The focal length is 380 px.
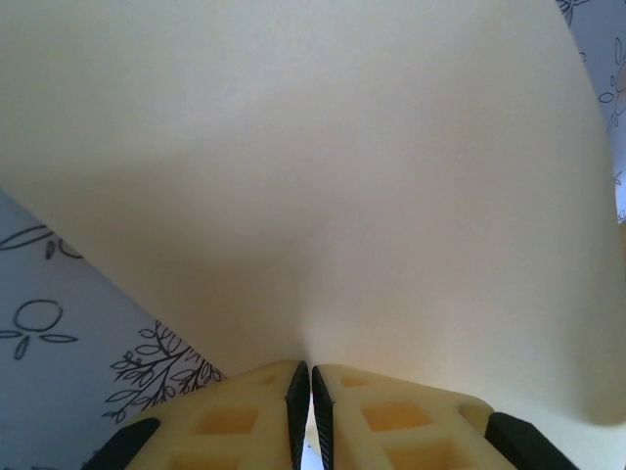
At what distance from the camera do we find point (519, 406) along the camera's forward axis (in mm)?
153

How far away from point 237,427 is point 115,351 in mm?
25

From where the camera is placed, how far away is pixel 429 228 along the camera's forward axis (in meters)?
0.102

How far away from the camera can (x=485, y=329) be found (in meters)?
0.131

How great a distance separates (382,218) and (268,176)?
0.032m

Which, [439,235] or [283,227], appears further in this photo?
[439,235]

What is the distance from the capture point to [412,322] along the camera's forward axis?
4.31 inches

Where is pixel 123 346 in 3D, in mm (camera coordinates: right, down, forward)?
(-34, 19, 67)

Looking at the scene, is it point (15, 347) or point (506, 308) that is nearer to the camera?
point (15, 347)

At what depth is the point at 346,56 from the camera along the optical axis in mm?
74

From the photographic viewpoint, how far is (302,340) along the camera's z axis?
3.53 inches

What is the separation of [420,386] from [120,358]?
5.6 centimetres

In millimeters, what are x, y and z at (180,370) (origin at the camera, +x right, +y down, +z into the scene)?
(-27, 27, 75)

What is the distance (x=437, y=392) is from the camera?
71mm

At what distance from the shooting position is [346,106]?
0.078m

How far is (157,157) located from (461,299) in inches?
3.82

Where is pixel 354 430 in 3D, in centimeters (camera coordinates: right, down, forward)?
(0.6, 3.1, 6.1)

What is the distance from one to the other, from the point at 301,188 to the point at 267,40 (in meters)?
0.028

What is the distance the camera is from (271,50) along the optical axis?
0.066 m

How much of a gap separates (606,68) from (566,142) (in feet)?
0.094

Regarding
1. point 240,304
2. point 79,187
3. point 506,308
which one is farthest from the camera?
point 506,308

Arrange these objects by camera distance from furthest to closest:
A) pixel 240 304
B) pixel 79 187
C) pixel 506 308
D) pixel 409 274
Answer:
pixel 506 308 → pixel 409 274 → pixel 240 304 → pixel 79 187

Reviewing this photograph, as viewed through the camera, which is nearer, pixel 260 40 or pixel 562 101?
pixel 260 40
